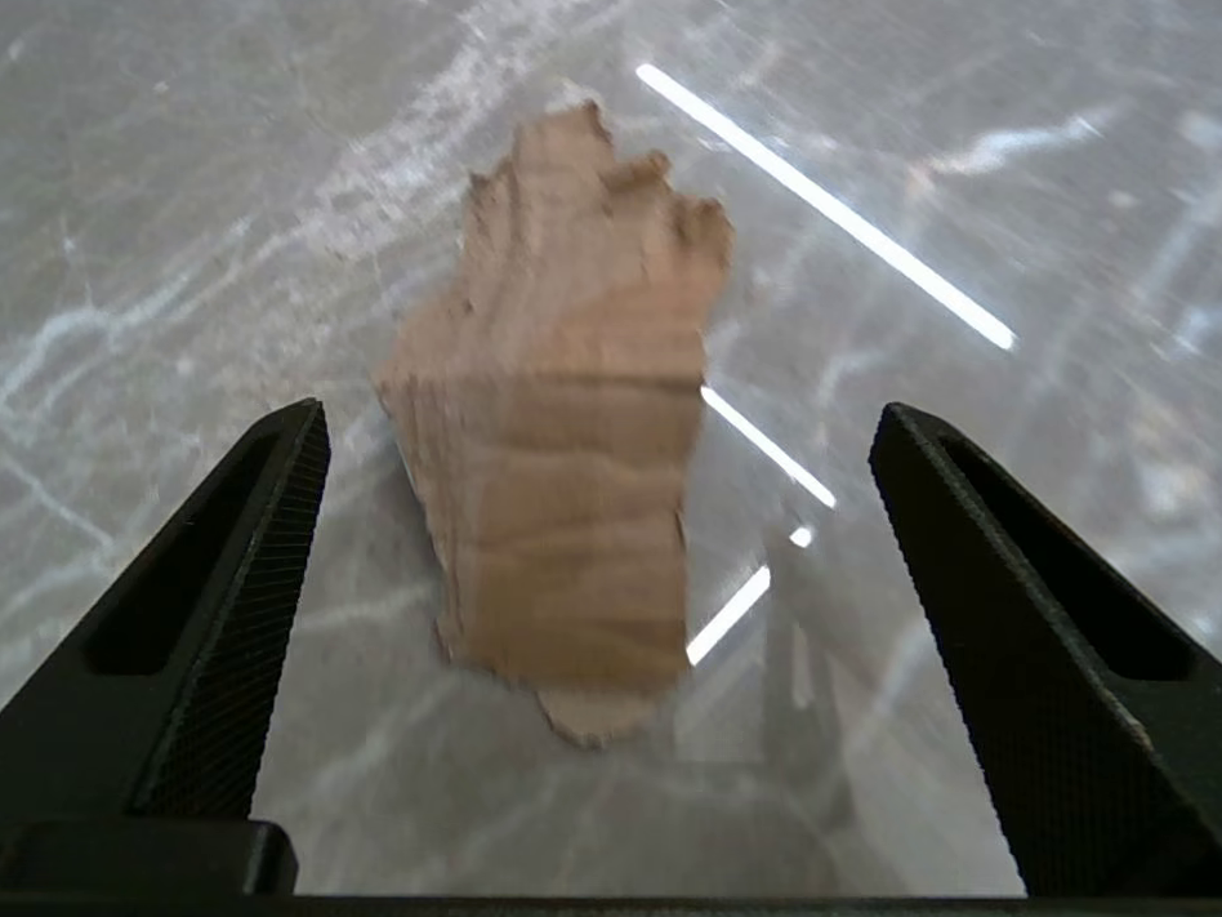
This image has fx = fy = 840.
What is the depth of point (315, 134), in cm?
18.4
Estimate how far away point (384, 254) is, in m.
0.17
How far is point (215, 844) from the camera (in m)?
0.06
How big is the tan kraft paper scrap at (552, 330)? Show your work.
Physical span ≈ 11.4 cm
Opposite edges: (515, 684), (576, 106)
Apparent span = √((576 − 515)² + (684 − 106)²) = 581 px
